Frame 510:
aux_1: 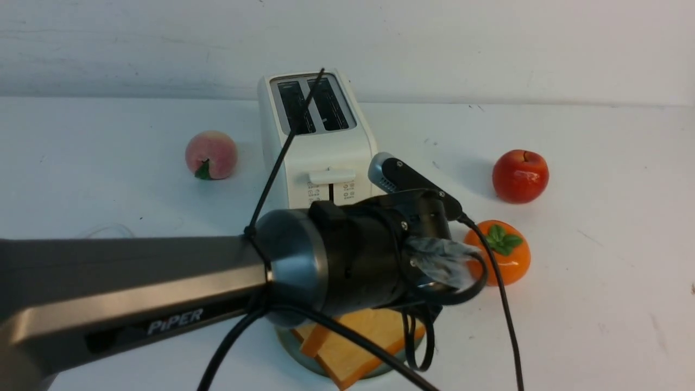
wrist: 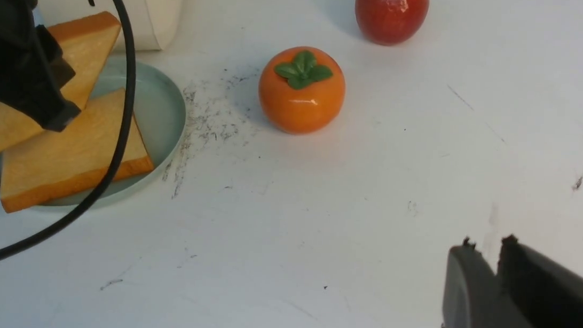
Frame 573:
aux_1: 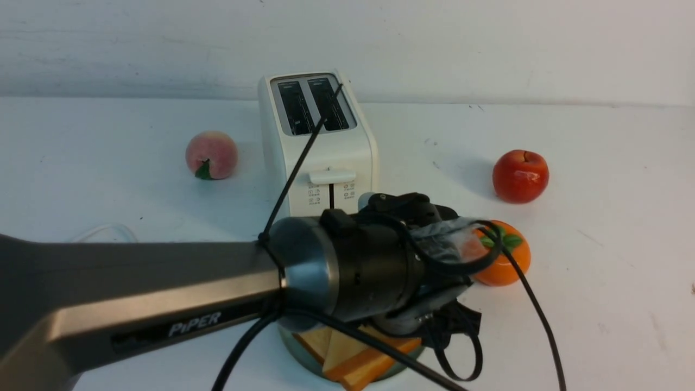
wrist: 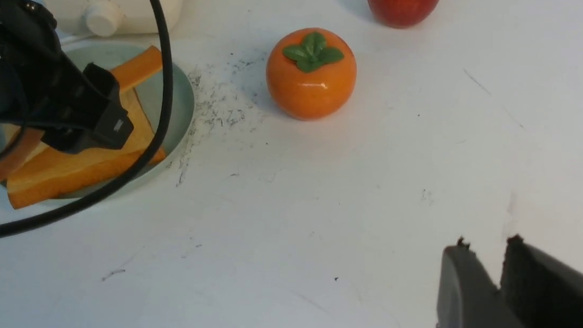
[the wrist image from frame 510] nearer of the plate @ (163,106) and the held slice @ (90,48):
held slice
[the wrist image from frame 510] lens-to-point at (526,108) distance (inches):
20.2
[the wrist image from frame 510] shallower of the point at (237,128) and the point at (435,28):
point at (237,128)
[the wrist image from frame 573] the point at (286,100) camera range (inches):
17.1
